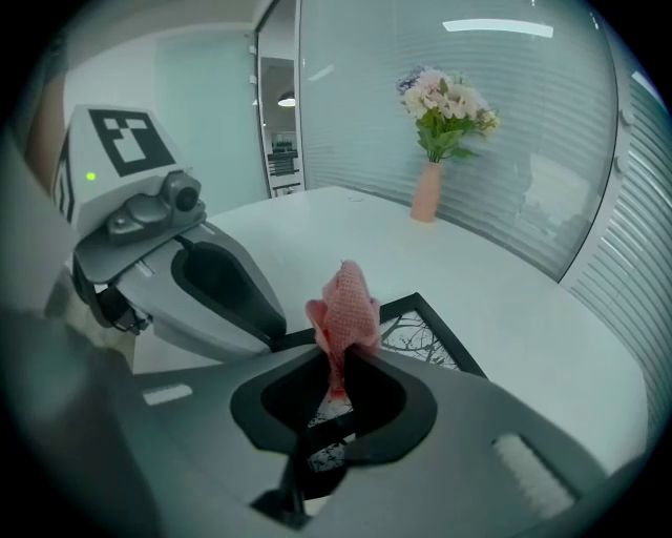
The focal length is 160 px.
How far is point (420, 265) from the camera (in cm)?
20.9
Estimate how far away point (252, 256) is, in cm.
23.1
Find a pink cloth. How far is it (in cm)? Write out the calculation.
Position in the image: (347, 318)
Opposite edges: (316, 337), (379, 317)
Size in pixels = √((379 − 316)² + (337 − 317)²) = 66 px
Actual size ≈ 4.4 cm
Depth = focal length × actual size / size in pixels = 160 × 4.4 / 66 = 10.7 cm
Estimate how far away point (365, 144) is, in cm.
44.4
